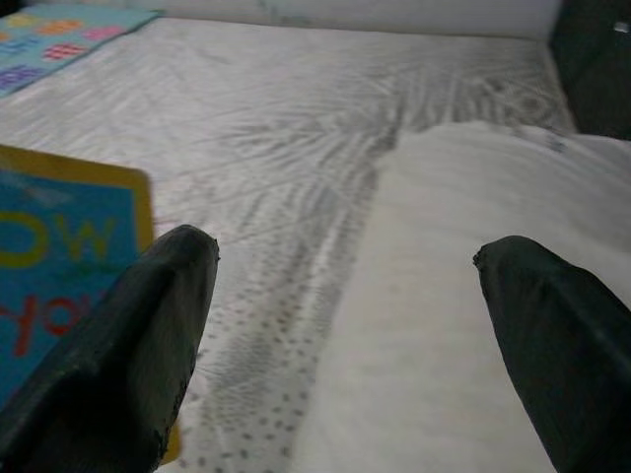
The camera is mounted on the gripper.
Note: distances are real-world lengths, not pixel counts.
Any idea how far the spot at pixel x=108, y=103 is from the spot at pixel x=514, y=355? Round it. Reply in plain English. -> About 101 cm, straight-line.
Any idea how far the spot at pixel x=260, y=175 is from the spot at pixel x=161, y=101? Round it. Reply in plain English. -> Best guess: 38 cm.
Depth-wise, how much farther is the spot at pixel x=161, y=101 than the spot at pixel x=260, y=175? Round it. Reply in plain English. -> by 21 cm
